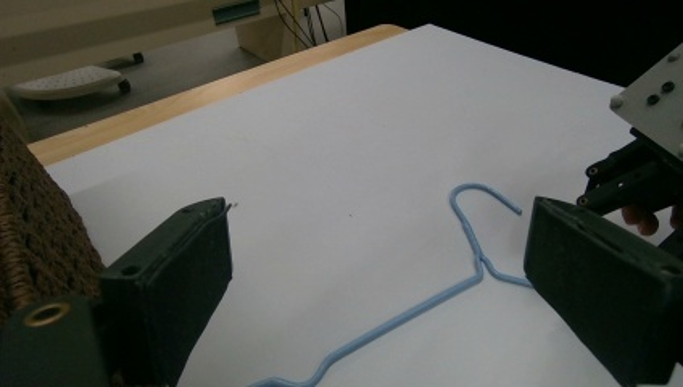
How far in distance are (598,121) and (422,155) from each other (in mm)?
227

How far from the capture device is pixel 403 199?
320 millimetres

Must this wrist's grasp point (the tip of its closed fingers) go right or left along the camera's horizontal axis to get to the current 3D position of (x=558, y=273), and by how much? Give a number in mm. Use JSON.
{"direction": "right", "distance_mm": 42}

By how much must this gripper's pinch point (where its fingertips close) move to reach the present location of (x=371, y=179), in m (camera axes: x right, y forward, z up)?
(0.019, 0.226, 0.021)

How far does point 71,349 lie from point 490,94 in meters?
0.494

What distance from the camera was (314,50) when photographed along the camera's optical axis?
590 mm

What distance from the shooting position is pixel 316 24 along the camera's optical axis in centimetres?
185.6

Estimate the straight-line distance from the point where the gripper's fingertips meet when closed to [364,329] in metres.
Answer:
0.145

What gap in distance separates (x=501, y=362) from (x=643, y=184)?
0.141 metres

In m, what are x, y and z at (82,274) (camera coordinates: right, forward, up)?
(-0.142, 0.191, -0.045)

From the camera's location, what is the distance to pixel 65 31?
3.614 ft

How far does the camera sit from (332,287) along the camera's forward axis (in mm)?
256

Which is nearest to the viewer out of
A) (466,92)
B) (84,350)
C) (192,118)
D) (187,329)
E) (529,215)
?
(84,350)

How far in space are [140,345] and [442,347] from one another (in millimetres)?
204

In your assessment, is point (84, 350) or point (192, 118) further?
point (192, 118)

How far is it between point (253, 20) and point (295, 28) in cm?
20.2

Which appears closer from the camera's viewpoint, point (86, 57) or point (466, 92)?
point (466, 92)

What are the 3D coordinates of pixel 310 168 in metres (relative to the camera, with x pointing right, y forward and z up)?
(-0.032, 0.351, 0.025)

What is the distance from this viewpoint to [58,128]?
4.675 feet

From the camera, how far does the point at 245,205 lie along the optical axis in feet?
1.032

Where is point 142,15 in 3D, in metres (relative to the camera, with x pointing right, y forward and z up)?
(-0.696, 1.210, 0.622)

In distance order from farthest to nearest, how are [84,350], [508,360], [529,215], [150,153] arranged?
[150,153]
[529,215]
[508,360]
[84,350]

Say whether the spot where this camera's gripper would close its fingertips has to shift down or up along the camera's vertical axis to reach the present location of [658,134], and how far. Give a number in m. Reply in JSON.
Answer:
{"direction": "up", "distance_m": 0.039}

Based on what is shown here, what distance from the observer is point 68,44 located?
112.3 centimetres

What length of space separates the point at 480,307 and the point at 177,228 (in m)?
0.225

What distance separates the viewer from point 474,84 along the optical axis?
1.566ft

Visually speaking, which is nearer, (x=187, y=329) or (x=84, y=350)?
(x=84, y=350)
